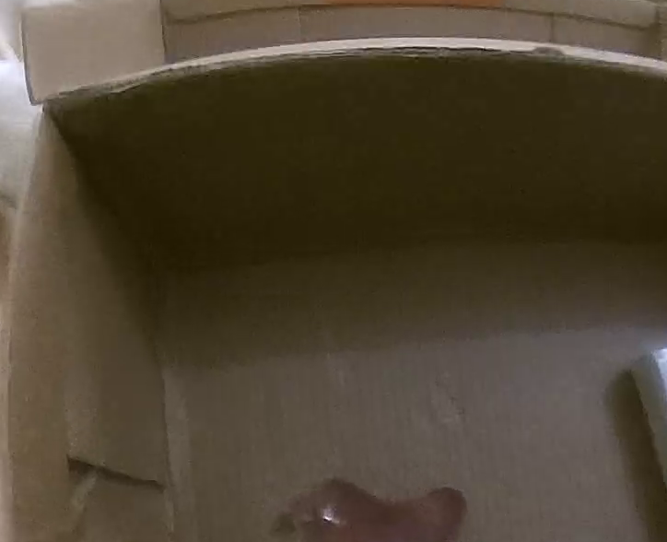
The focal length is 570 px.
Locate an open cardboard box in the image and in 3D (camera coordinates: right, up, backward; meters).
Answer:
(93, 380), at (-0.062, -0.025, -0.134)

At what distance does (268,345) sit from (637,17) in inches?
11.66

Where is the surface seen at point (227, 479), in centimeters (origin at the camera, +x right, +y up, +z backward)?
(-3.7, -7.0, -18.3)

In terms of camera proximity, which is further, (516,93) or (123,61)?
(123,61)

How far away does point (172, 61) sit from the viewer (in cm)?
28.3

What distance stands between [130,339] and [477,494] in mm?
127

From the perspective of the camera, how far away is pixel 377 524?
172 millimetres

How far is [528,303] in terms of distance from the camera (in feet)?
0.698

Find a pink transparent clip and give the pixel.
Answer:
(377, 515)

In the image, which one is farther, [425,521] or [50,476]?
[425,521]

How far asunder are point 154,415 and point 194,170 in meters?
0.083

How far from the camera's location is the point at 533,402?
195 mm

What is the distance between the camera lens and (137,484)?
0.504ft

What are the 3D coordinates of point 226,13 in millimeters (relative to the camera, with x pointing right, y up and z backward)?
(-57, 141, -281)

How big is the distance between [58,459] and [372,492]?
0.111 metres

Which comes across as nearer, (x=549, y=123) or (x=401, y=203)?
(x=549, y=123)

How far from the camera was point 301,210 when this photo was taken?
0.614ft

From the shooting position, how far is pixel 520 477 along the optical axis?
0.182 metres

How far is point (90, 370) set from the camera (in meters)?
0.134
